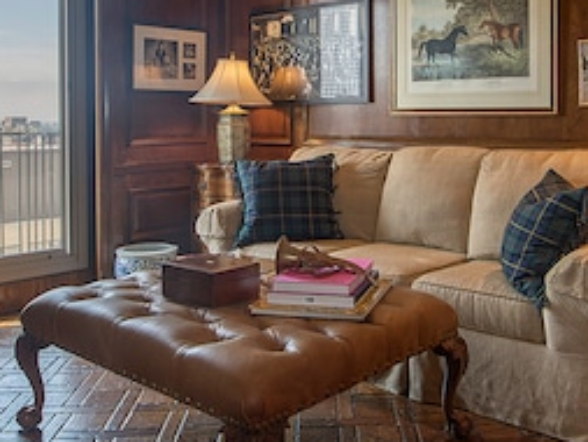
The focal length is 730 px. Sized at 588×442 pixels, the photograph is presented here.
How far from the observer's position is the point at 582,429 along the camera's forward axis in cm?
239

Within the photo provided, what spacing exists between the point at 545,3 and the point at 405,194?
3.86ft

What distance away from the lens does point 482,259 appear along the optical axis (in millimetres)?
3148

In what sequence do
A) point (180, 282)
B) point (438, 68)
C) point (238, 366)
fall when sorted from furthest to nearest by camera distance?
1. point (438, 68)
2. point (180, 282)
3. point (238, 366)

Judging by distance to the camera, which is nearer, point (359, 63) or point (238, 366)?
point (238, 366)

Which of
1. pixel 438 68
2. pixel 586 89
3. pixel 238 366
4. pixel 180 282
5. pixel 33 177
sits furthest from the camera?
pixel 33 177

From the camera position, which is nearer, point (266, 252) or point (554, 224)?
point (554, 224)

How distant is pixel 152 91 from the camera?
4920 mm

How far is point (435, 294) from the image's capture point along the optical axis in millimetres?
2744

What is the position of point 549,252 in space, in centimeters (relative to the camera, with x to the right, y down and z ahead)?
(90, 11, 249)

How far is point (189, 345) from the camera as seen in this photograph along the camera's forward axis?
206 cm

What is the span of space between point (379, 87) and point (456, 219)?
1.28 m

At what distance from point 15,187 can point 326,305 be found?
3.03 m

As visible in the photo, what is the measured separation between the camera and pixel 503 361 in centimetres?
259

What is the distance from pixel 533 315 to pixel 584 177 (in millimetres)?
804

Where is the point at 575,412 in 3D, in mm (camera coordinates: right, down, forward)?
(943, 637, 2393)

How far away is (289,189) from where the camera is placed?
372cm

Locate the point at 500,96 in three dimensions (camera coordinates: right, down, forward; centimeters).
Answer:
(108, -65, 365)

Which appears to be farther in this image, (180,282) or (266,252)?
(266,252)

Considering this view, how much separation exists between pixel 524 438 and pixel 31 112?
11.4 ft

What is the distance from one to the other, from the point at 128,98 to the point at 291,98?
3.43 ft

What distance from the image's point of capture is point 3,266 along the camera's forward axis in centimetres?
456

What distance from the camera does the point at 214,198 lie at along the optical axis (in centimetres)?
478
